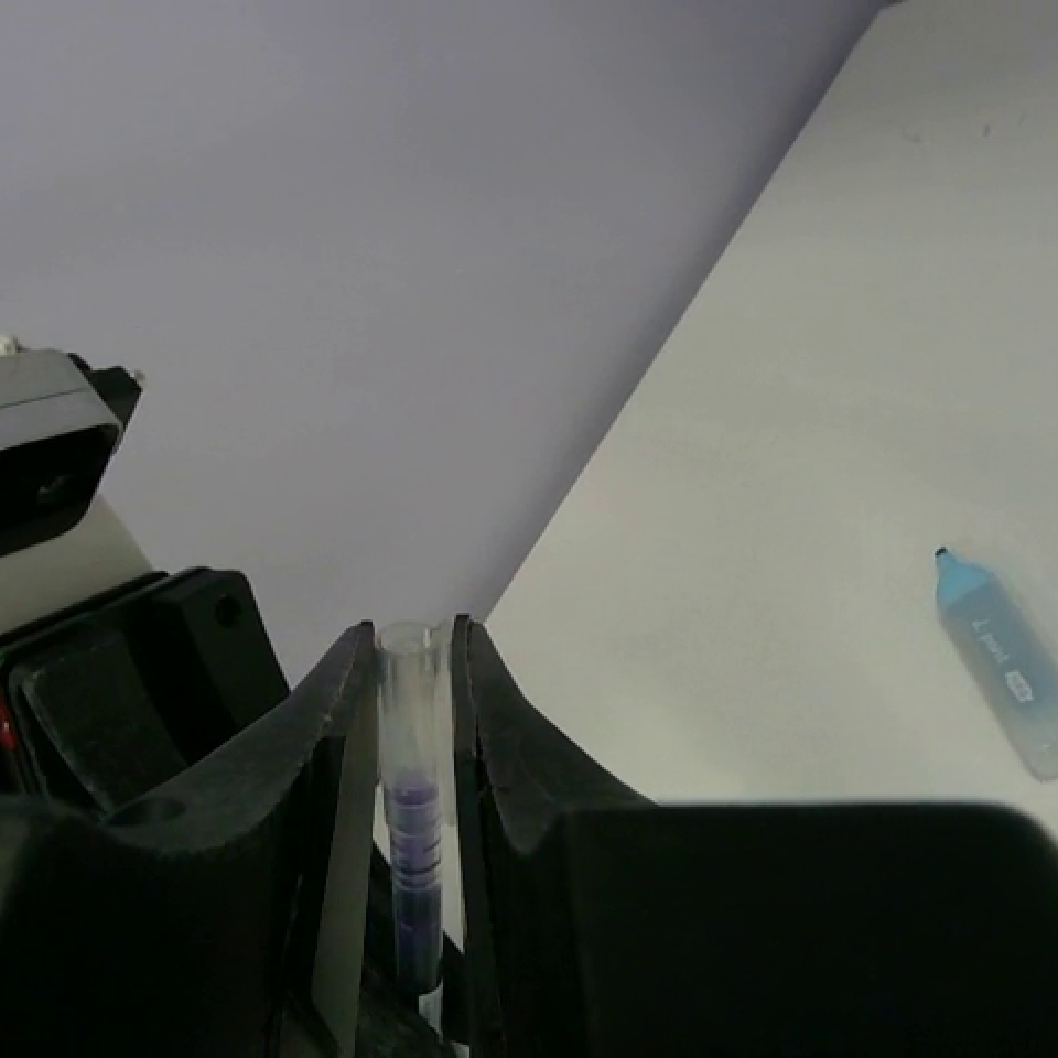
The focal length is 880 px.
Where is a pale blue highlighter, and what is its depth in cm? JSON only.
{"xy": [1048, 726], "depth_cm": 28.0}
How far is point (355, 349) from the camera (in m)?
0.608
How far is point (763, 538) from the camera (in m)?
0.447
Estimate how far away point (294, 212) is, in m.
0.572
